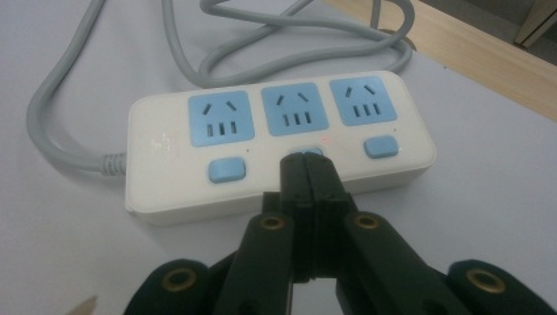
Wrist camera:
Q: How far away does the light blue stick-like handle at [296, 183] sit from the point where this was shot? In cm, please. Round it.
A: light blue stick-like handle not visible
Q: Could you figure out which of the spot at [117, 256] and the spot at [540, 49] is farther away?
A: spot at [540, 49]
